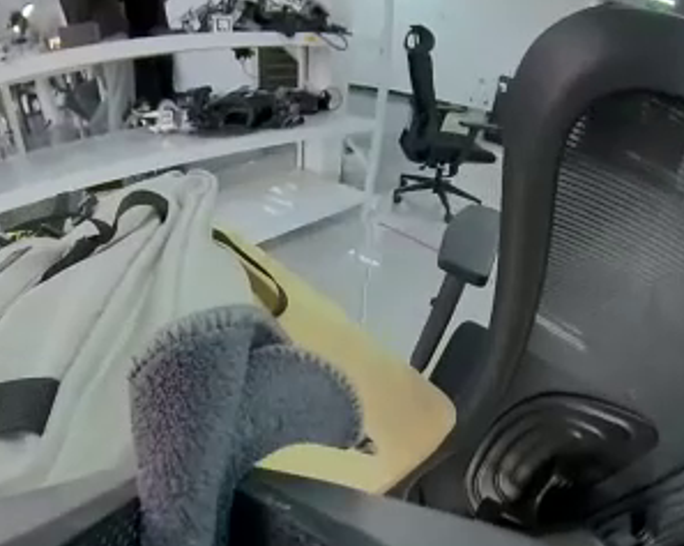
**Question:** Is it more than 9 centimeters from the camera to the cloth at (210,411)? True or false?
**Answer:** false

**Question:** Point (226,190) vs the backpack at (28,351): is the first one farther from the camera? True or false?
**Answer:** true

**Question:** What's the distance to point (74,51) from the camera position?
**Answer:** approximately 69 centimeters

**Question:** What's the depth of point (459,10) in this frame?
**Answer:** approximately 418 centimeters

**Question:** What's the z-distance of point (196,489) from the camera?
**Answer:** approximately 6 centimeters

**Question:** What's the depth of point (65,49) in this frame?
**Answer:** approximately 70 centimeters

